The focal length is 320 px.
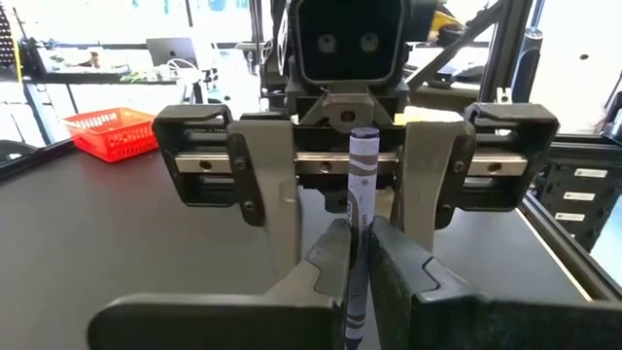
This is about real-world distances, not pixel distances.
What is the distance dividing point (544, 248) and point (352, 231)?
1.052 feet

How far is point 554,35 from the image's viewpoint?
94.30 inches

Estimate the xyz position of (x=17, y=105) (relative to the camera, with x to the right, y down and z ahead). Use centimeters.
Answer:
(-220.7, -54.1, 232.4)

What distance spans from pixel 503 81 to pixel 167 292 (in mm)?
537

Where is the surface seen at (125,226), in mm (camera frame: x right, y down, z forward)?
(-215, 55, 358)

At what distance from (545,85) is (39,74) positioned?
11.857 feet

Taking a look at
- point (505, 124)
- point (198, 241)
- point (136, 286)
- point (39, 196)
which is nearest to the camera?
point (505, 124)

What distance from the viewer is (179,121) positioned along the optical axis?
0.143m

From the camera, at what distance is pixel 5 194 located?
42.1 cm

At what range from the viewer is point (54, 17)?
279.5 centimetres

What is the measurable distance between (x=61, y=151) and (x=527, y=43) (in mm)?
2287

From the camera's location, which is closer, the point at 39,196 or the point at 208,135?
the point at 208,135

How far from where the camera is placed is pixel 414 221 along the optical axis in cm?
13.0

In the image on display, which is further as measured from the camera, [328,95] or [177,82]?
[177,82]

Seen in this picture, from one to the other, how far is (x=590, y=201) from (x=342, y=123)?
2.013ft

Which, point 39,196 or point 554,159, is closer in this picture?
point 39,196

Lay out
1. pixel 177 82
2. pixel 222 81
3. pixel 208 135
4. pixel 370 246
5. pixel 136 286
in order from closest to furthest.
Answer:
pixel 370 246, pixel 208 135, pixel 136 286, pixel 177 82, pixel 222 81

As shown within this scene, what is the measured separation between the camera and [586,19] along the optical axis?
7.602 ft

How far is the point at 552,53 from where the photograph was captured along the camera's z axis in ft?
7.987

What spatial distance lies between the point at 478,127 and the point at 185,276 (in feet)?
0.873

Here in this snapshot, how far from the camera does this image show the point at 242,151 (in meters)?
0.134

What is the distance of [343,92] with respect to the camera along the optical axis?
13.9 cm

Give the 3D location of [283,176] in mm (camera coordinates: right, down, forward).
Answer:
(-13, -1, 133)
